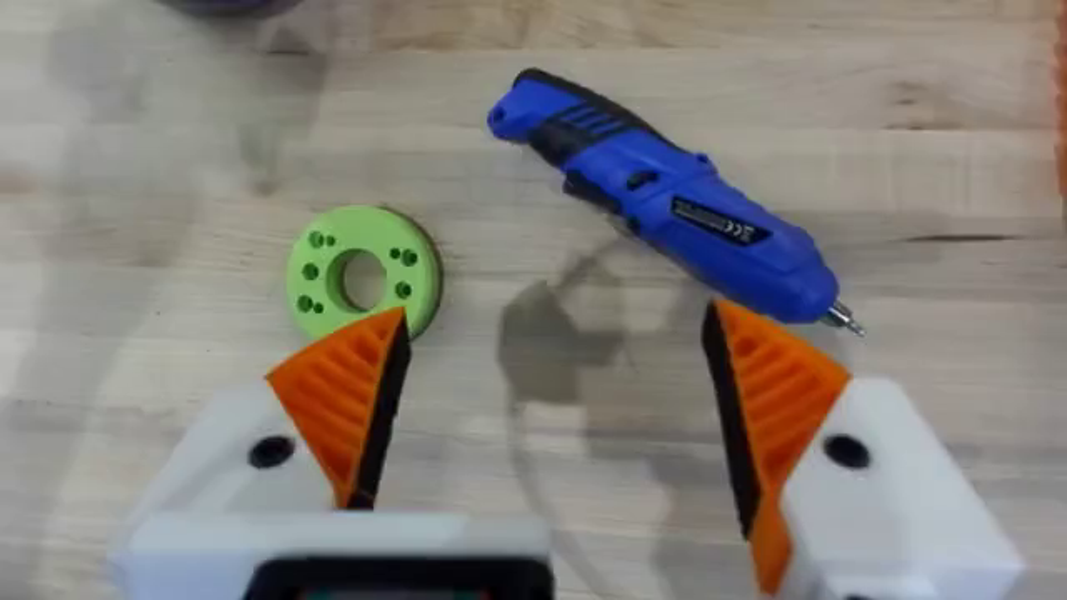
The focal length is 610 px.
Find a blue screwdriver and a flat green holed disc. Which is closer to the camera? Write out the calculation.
Blue screwdriver: at (667, 189), depth: about 31.0 cm
Flat green holed disc: at (364, 274), depth: about 37.4 cm
Comparison: 31.0 < 37.4
Closer to the camera: blue screwdriver
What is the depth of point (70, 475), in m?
0.406
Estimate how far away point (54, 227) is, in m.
0.405
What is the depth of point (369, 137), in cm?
37.5
